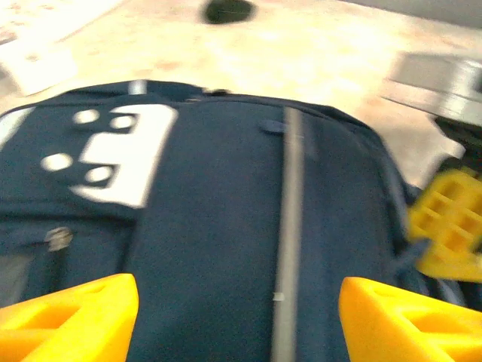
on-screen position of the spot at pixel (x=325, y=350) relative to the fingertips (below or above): below
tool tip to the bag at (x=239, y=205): 4.1 inches
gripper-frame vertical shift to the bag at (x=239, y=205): down by 1.1 inches
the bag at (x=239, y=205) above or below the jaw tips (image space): above
